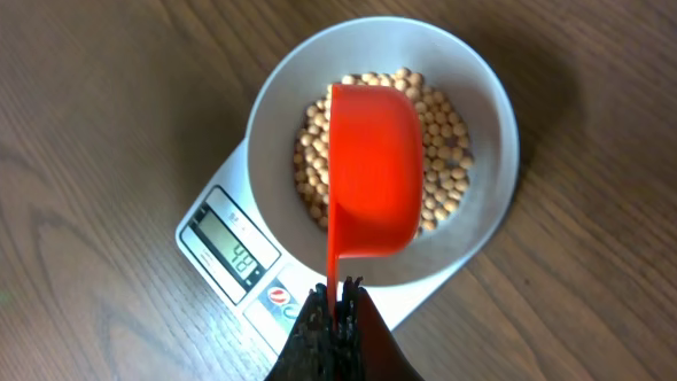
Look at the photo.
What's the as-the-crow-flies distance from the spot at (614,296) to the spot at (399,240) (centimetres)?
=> 18.0 centimetres
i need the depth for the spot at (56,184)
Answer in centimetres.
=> 32.0 centimetres
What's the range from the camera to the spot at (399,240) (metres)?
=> 0.104 metres
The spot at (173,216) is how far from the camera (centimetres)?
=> 28.8 centimetres
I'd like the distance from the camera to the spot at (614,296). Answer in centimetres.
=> 21.2 centimetres
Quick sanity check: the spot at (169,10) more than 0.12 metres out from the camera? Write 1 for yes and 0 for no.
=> 1
